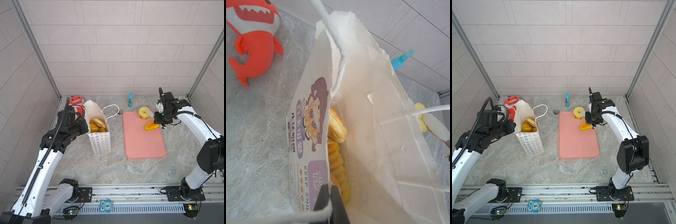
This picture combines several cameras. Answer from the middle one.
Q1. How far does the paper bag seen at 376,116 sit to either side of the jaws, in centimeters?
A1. Right: 9.0cm

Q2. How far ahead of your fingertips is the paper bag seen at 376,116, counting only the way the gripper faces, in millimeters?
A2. 136mm

